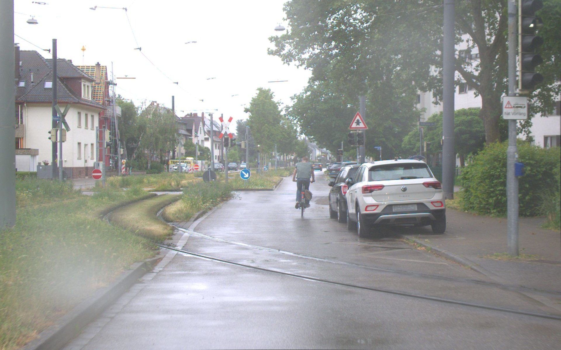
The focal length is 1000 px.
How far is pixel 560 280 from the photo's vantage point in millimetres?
12364

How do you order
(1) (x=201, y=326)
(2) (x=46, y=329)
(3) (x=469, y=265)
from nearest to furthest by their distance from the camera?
(2) (x=46, y=329)
(1) (x=201, y=326)
(3) (x=469, y=265)

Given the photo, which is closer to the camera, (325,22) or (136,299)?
(136,299)

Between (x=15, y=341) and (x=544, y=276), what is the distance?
7.58 m

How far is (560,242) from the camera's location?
681 inches

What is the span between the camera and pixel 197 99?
55613 mm

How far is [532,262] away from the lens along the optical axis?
14255 millimetres

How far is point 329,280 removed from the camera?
41.8 feet

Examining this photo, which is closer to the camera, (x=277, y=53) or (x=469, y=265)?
(x=469, y=265)

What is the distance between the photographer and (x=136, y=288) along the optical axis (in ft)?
38.3

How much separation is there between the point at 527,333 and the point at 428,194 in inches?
438

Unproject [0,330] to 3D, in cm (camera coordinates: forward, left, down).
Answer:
(773, 215, 122)

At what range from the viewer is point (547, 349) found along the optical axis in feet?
26.1

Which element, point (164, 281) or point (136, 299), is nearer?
point (136, 299)

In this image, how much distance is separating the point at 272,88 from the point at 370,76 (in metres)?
24.8

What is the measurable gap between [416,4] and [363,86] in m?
5.21

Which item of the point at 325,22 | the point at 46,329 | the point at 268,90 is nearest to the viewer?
the point at 46,329

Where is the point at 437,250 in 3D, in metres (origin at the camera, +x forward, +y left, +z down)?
(16.92, -2.69, 1.33)

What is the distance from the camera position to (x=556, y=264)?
14.0m

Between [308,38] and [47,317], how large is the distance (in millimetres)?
37160

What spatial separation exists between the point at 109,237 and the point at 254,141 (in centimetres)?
4525

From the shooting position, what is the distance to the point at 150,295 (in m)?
11.4

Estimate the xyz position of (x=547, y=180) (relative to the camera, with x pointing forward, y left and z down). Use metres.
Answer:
(25.83, -6.92, 0.24)
